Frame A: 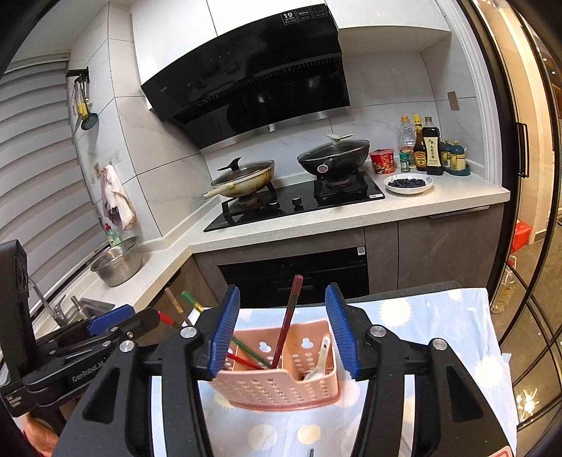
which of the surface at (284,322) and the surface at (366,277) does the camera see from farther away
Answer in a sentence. The farther one is the surface at (366,277).
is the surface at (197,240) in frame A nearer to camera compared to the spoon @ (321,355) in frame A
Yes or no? No
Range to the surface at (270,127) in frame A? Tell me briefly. Estimated at 1058 mm.
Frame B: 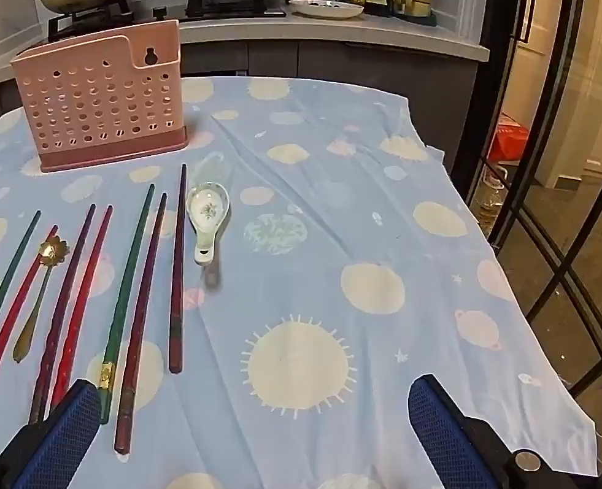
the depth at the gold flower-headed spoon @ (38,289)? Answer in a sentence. I'd say 244 mm.
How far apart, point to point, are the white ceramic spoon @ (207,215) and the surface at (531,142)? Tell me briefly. Around 846 mm.
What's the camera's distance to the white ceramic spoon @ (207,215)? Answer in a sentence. Its depth is about 316 mm.
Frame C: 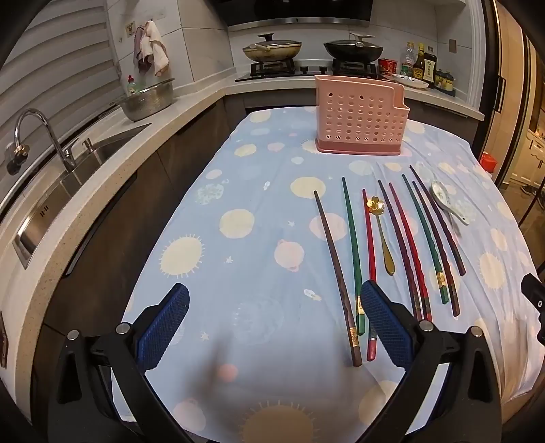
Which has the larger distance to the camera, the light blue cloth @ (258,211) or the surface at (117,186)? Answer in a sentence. The surface at (117,186) sits farther back.
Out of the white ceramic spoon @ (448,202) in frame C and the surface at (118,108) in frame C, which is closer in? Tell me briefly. The white ceramic spoon @ (448,202) in frame C, I think.
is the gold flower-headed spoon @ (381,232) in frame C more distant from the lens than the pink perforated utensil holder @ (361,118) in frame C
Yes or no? No
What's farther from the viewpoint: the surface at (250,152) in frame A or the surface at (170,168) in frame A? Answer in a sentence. That's the surface at (250,152) in frame A.
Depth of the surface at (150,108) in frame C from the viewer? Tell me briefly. 636 mm.
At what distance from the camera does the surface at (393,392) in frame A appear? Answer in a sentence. It's 48 mm away.
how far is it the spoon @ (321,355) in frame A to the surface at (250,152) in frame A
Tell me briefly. 1167 mm
